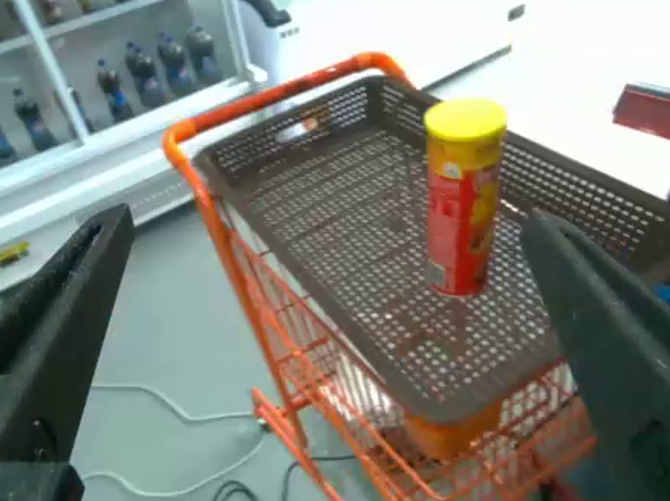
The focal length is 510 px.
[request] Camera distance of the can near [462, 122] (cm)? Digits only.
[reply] 44
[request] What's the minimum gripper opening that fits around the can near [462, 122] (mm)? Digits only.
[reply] 65
